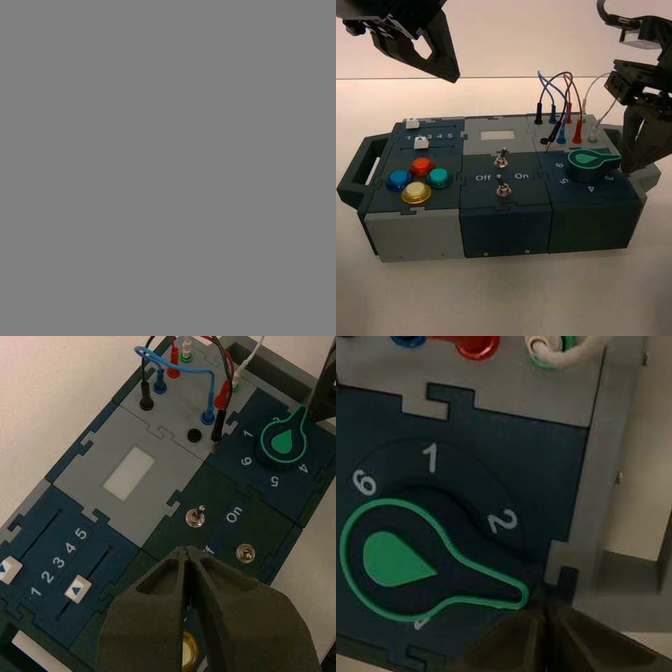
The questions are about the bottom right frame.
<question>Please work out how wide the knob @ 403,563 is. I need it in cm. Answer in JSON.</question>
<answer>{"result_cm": 5.2}</answer>
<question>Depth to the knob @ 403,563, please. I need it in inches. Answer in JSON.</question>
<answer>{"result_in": 5.6}</answer>
